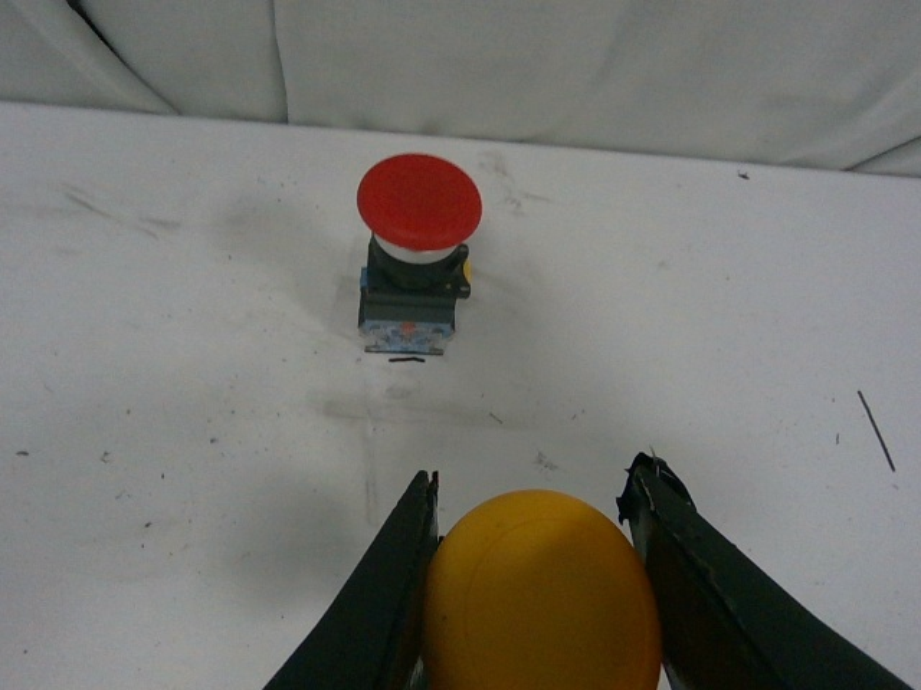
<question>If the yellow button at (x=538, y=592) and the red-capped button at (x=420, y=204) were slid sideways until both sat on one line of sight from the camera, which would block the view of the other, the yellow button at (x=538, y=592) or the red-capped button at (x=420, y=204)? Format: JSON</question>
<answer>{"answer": "the yellow button"}</answer>
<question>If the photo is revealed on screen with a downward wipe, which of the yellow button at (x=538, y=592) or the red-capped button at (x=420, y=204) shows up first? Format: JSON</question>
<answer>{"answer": "the red-capped button"}</answer>
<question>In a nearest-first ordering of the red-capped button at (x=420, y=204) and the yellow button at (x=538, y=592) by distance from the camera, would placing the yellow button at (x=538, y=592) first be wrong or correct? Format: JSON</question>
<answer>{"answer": "correct"}</answer>
